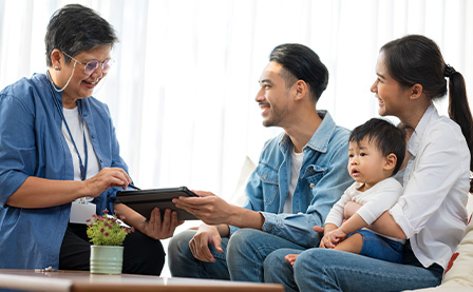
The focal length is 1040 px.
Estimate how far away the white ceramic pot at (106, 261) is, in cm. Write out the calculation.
Edge pixels: (89, 259), (123, 259)
True size ~ 7.5 cm
Size in pixels = 123 - 89 = 34 px
Depth = focal length * true size / size in pixels = 1040 * 7.5 / 34 = 229.4 cm
